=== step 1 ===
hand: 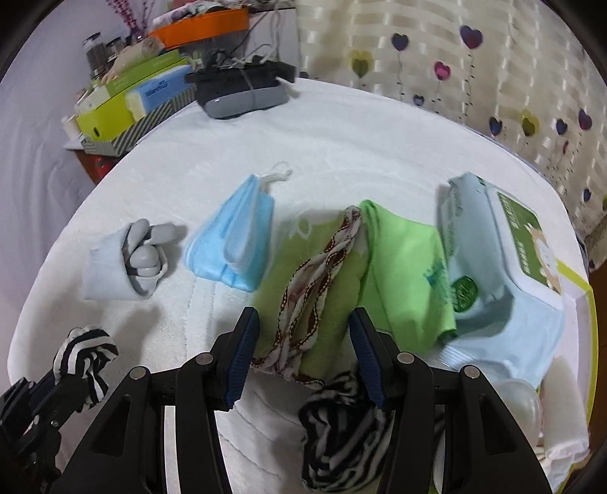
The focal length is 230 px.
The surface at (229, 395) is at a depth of seven centimetres.
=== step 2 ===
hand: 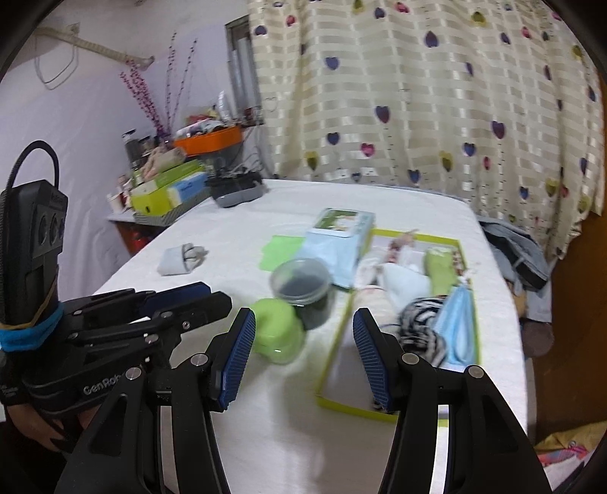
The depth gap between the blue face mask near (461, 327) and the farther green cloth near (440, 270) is eight centimetres.
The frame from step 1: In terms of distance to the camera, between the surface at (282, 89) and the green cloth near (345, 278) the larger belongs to the surface at (282, 89).
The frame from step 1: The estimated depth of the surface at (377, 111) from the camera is thirty centimetres.
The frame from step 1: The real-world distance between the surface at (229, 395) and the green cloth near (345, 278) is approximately eight centimetres.
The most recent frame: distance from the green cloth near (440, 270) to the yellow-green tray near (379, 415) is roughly twenty centimetres
